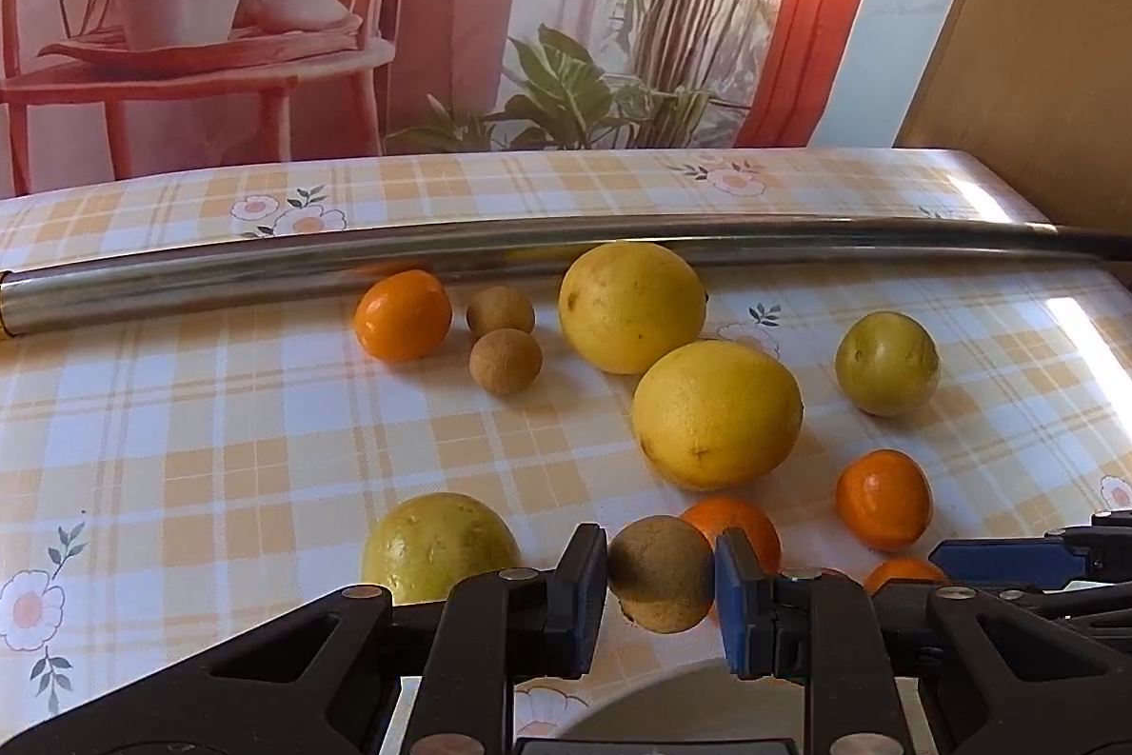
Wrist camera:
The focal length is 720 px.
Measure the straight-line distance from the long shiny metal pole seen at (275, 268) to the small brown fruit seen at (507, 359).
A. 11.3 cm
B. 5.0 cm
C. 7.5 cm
A.

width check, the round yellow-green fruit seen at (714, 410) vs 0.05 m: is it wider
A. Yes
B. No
A.

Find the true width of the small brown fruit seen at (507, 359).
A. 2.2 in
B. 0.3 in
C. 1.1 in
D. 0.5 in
C.

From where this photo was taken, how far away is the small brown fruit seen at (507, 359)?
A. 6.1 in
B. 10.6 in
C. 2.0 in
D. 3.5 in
B.

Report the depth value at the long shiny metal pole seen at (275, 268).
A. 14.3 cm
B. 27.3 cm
B.

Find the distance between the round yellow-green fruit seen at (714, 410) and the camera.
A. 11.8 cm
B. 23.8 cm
B.

